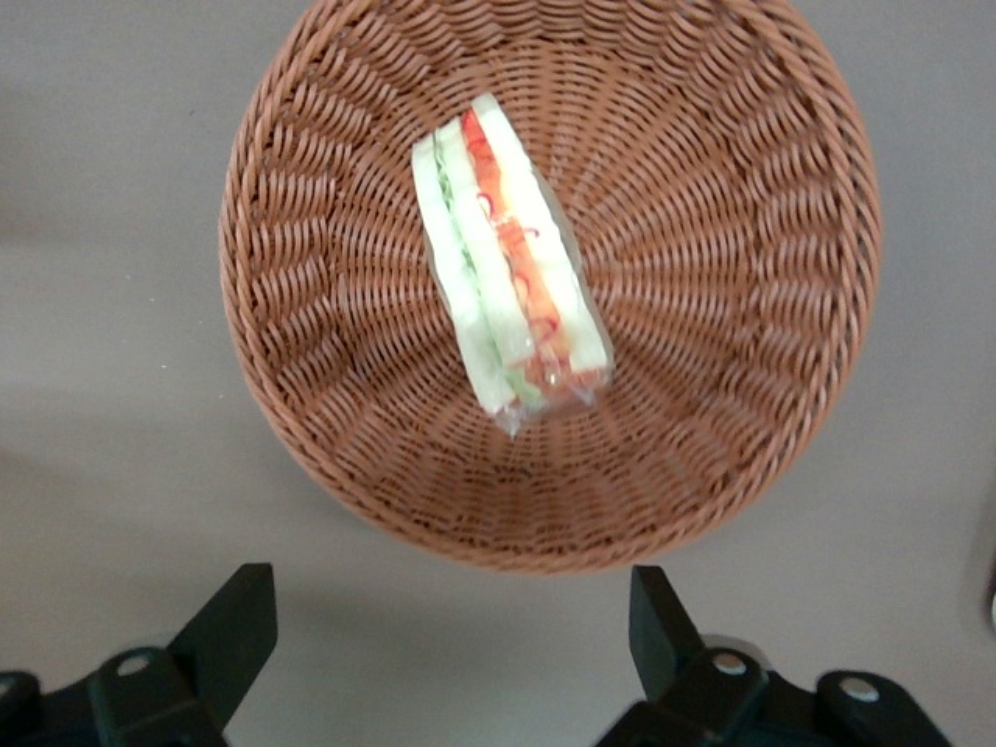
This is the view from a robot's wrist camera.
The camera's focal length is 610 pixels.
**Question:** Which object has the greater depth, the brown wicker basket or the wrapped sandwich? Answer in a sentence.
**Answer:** I'd go with the brown wicker basket.

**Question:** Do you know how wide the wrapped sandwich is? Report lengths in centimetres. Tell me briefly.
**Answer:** Just about 5.3 centimeters.

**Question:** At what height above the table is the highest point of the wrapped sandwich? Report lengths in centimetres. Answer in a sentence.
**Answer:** It reaches 12.8 centimeters.

